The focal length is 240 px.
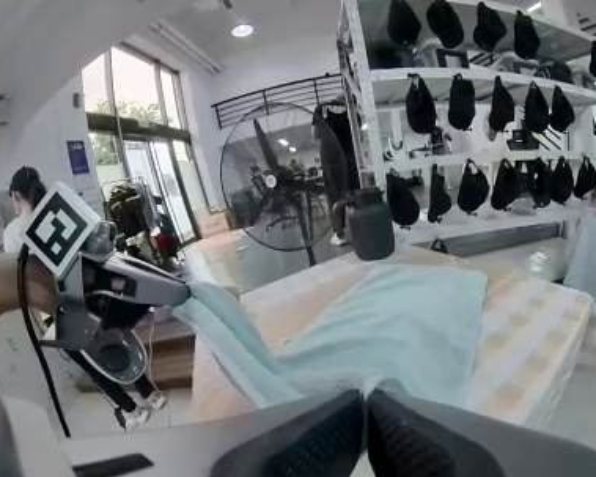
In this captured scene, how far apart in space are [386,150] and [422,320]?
0.916 m

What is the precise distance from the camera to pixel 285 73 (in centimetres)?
582.9

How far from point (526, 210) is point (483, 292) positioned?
1.129 m

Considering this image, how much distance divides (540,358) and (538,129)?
1.385m

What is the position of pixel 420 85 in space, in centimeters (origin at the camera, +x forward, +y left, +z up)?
(89.9, -50.5, 71.6)

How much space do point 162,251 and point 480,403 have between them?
4.335 meters

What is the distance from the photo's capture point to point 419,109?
919mm

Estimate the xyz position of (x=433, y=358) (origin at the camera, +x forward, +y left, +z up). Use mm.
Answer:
(279, -193, -176)

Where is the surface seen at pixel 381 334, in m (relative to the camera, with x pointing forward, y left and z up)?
(0.370, -0.140, -0.167)

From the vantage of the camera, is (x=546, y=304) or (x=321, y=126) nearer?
(x=546, y=304)

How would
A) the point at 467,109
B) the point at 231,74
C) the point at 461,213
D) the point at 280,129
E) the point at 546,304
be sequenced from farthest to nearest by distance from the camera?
the point at 231,74, the point at 280,129, the point at 461,213, the point at 467,109, the point at 546,304

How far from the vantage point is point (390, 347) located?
0.333 meters

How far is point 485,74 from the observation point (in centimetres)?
82.6

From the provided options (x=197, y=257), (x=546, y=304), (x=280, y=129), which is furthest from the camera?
(x=197, y=257)

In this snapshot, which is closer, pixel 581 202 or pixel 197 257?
pixel 581 202

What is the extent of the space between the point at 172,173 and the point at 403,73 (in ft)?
18.162

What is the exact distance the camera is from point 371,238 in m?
0.687

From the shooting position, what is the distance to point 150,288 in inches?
9.80

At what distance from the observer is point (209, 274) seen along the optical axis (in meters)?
2.859

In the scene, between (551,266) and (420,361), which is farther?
(551,266)

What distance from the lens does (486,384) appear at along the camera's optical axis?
198 mm

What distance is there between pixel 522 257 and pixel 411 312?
6.237ft

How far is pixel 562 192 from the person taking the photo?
839mm
